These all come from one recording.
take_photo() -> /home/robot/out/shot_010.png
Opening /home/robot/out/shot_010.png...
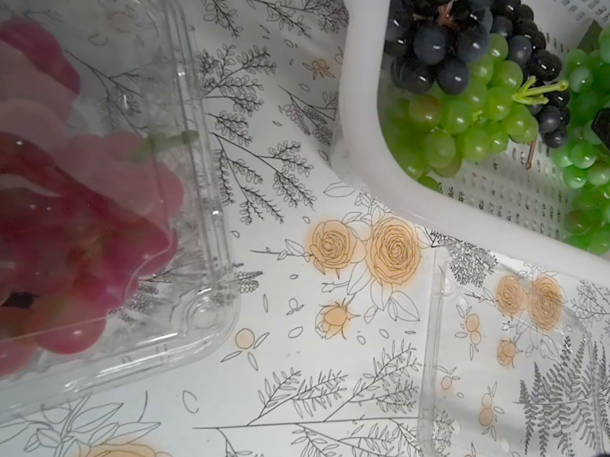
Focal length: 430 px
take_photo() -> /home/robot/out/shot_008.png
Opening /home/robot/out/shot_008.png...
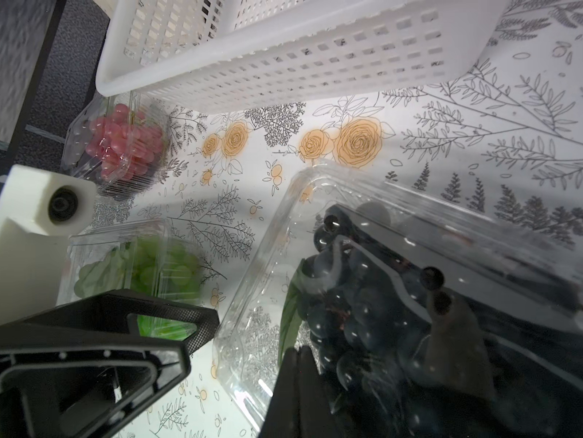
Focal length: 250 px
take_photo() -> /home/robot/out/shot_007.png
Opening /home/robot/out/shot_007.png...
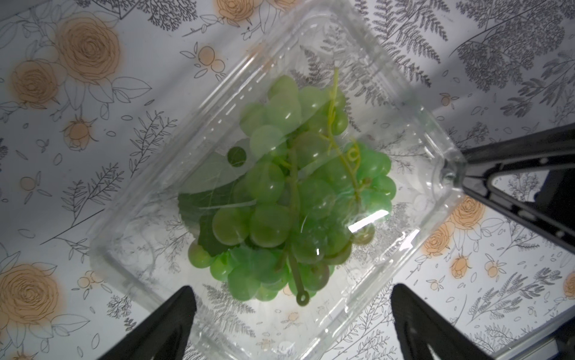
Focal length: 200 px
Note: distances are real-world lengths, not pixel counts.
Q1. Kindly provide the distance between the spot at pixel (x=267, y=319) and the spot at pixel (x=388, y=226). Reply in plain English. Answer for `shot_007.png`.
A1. Roughly 0.130 m in a straight line.

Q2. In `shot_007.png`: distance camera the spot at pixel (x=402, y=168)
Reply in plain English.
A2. The depth is 0.176 m.

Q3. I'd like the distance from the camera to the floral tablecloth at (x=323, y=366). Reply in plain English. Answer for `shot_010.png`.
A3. About 0.239 m.

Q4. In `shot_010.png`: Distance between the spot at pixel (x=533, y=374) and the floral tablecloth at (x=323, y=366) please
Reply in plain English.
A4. My estimate is 0.172 m.

